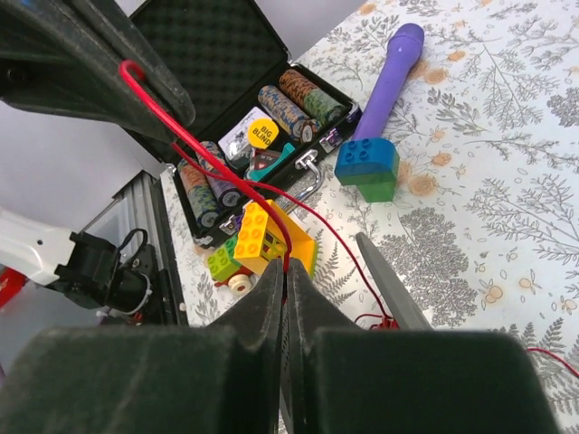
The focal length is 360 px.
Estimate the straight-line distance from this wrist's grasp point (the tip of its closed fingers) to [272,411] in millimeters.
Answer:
84

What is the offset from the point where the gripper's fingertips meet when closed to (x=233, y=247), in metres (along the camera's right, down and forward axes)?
(-0.067, 0.013, 0.288)

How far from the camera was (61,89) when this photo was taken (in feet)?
0.43

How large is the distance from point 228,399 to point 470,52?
21.62 inches

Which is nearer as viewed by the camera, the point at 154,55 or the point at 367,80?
the point at 154,55

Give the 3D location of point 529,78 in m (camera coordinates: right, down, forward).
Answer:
(0.274, -0.163, 0.401)

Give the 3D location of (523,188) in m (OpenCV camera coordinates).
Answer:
(0.228, -0.032, 0.344)

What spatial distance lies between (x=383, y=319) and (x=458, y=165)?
191mm

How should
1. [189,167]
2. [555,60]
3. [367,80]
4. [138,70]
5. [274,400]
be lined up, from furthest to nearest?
[189,167] > [367,80] > [555,60] > [138,70] > [274,400]

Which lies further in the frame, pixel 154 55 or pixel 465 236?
pixel 465 236

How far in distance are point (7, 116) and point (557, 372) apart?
0.82 m

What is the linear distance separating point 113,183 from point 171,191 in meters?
0.18

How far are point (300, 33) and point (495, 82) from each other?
409mm

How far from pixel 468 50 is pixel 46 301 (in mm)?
876

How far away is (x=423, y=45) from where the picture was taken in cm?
51.8

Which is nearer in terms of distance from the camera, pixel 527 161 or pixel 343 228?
pixel 527 161

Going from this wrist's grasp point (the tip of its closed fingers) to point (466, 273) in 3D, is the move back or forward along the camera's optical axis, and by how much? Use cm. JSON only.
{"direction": "forward", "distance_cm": 18.4}

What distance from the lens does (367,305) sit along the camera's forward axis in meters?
0.37

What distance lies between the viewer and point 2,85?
13.3cm

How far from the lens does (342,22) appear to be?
2.197ft

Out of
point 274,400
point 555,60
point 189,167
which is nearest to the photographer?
point 274,400

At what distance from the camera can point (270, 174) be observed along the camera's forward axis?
48.8 centimetres

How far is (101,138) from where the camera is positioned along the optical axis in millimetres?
693

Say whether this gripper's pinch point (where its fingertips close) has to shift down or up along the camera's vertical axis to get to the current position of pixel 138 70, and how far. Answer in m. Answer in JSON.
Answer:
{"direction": "up", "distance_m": 0.066}

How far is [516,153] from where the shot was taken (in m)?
0.36

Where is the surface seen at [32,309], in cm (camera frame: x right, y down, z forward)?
(-54.2, 18.6, 73.8)

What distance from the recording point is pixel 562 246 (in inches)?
11.94
